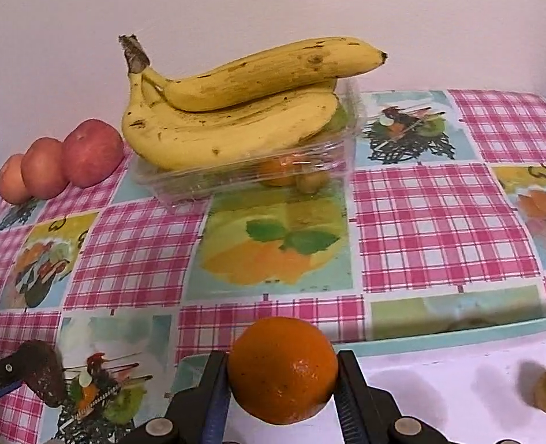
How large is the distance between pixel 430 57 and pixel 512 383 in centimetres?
32.0

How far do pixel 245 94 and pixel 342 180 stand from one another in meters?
0.10

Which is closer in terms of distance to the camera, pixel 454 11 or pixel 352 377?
pixel 352 377

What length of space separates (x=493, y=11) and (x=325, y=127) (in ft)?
0.80

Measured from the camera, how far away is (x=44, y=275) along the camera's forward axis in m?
0.30

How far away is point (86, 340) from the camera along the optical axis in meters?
0.24

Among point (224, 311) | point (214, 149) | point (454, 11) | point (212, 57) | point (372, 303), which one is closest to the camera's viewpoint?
point (372, 303)

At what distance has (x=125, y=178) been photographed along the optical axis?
0.38 meters

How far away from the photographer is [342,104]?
26.4 cm

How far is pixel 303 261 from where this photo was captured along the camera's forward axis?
23.5 centimetres

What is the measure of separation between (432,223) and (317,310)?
0.337ft

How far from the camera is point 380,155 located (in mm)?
298

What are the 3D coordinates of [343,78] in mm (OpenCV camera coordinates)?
(54, -113, 259)

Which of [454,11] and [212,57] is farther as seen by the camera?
[212,57]

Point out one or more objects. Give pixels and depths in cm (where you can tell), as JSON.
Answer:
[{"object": "clear plastic box", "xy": [246, 174]}, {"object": "white tray", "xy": [453, 381], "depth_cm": 16.0}]

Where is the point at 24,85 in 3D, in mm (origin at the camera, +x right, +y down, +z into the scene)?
(-341, -204, 378)

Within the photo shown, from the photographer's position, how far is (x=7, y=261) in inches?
13.18

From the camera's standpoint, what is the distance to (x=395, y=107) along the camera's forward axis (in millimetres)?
336
